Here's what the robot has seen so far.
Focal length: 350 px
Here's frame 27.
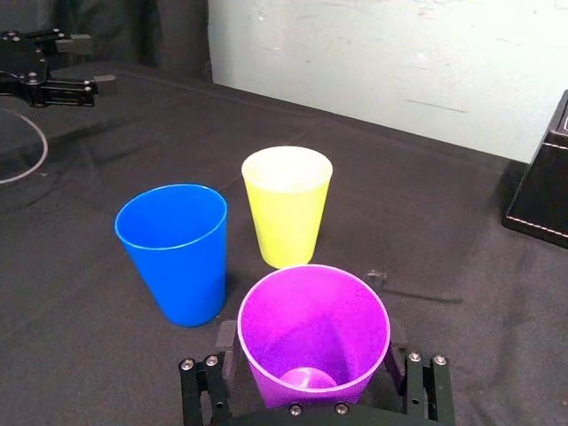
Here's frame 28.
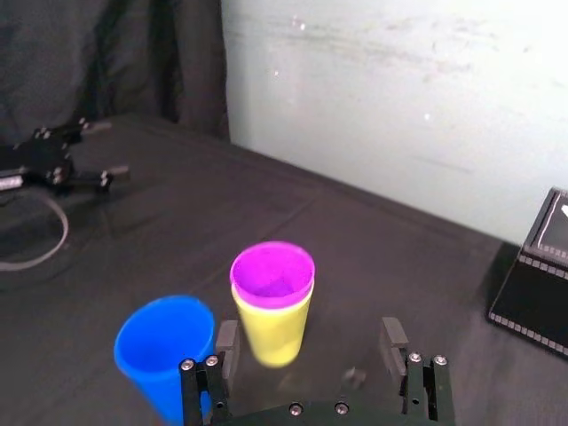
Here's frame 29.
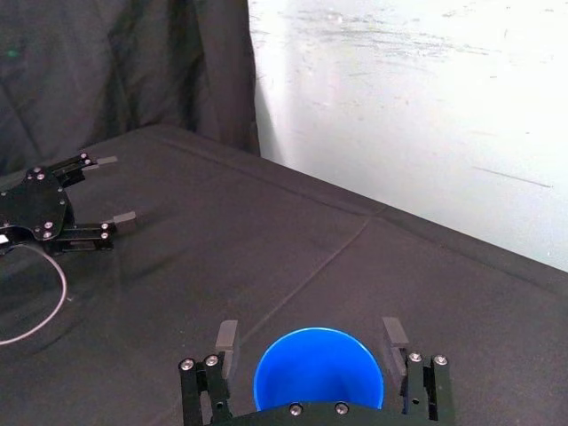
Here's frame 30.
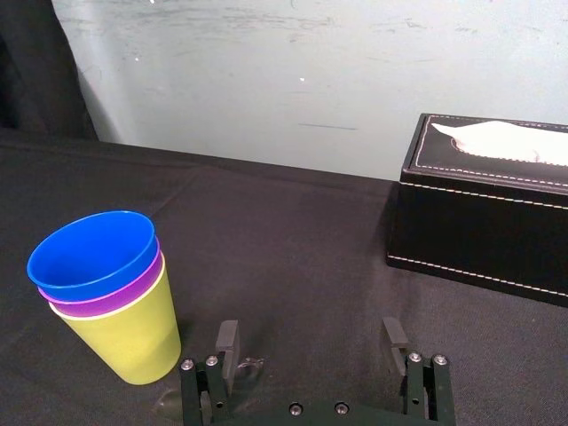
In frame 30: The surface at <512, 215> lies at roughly 24.0 cm from the camera.
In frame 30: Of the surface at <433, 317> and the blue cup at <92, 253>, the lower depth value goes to the blue cup at <92, 253>.
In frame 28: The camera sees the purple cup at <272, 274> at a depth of 30.1 cm.
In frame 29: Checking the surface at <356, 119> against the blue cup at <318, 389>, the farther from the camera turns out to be the surface at <356, 119>.
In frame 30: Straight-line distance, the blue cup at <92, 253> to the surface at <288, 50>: 55.4 cm.
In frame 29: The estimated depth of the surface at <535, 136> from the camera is 53.8 cm.
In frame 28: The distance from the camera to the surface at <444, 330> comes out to 32.9 cm.
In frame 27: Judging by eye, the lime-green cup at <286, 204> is 22.8 cm from the camera.
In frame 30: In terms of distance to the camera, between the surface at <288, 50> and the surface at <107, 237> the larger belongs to the surface at <288, 50>.
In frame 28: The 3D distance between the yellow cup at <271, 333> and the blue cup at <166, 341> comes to 8.4 cm.
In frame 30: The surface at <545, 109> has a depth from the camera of 53.8 cm.
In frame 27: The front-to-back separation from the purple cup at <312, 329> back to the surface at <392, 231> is 13.4 cm.
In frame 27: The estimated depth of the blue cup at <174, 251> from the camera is 18.2 cm.
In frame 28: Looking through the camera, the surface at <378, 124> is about 76.3 cm away.
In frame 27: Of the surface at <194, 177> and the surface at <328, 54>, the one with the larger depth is the surface at <328, 54>.
